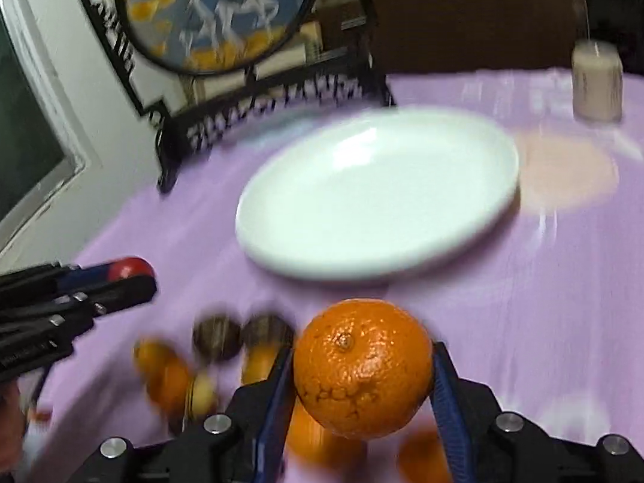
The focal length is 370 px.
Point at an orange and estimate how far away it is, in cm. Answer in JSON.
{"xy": [362, 356], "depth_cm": 10.4}
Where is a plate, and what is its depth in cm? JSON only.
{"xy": [388, 192], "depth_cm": 33.6}
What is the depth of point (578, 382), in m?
0.17
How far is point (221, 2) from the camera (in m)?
0.40
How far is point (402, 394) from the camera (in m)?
0.10
